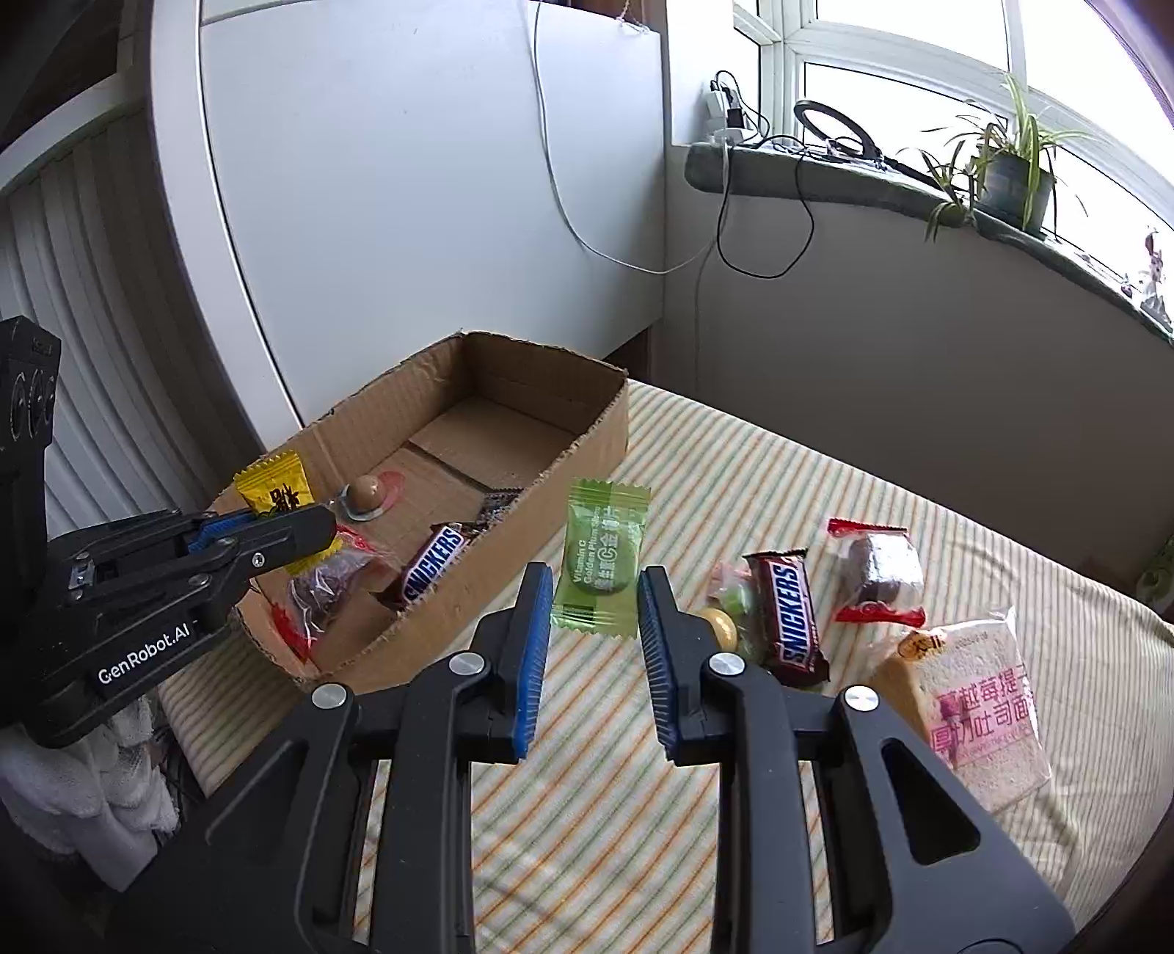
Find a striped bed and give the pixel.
(734, 483)

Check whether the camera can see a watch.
Nope.

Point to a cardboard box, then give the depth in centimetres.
(587, 448), 24.5 cm

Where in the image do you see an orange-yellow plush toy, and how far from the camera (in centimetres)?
I can't spot any orange-yellow plush toy.

